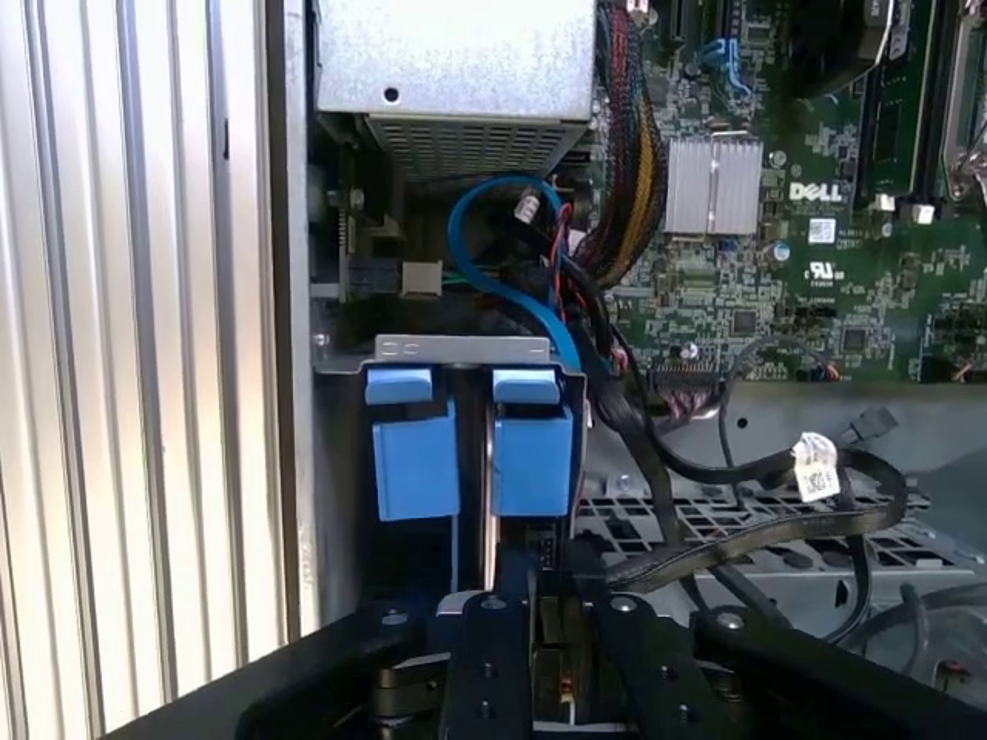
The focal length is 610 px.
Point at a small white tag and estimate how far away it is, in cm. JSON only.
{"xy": [813, 450], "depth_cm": 19.3}
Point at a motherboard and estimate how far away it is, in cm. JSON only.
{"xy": [861, 262], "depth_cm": 29.5}
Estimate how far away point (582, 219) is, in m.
0.251
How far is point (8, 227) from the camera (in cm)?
29.0
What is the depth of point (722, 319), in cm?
29.5
